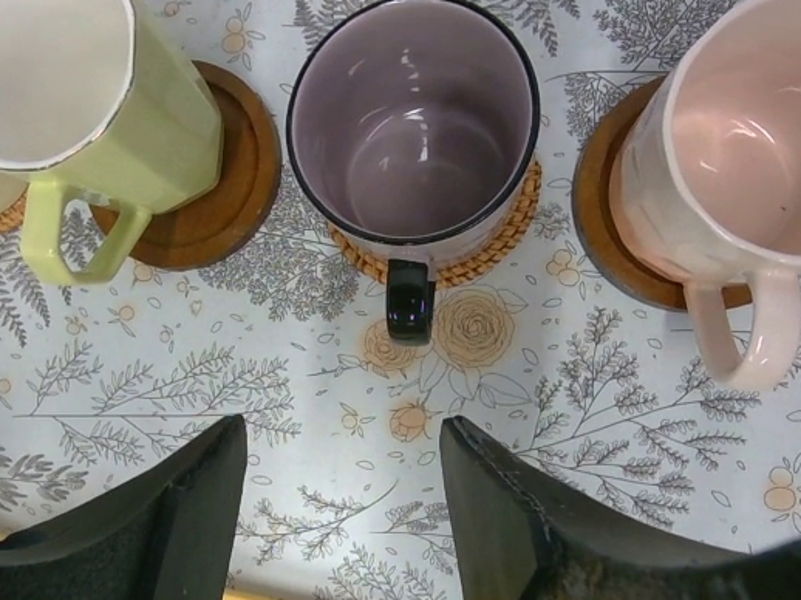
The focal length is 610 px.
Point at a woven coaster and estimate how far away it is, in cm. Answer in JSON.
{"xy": [458, 274], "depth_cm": 29.3}
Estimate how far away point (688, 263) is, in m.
0.224
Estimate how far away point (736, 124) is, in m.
0.259
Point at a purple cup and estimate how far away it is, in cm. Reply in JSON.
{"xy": [413, 122], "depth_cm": 28.8}
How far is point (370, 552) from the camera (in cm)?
30.5
